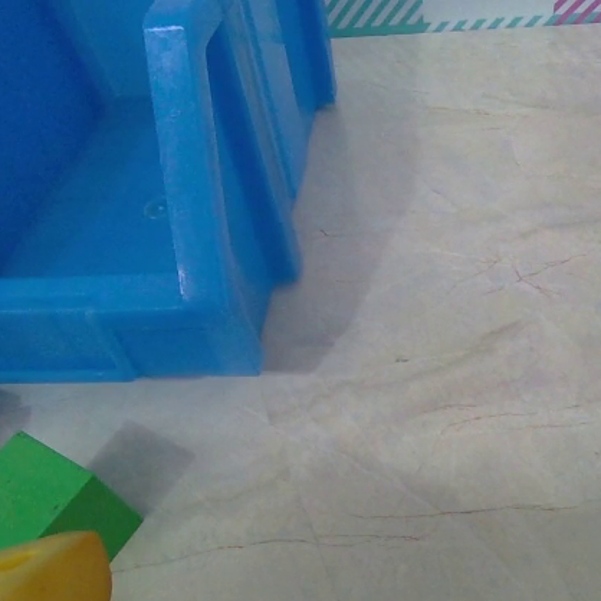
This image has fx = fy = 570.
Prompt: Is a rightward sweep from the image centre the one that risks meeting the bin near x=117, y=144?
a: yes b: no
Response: b

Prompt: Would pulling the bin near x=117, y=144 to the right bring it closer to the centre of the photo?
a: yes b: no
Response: a

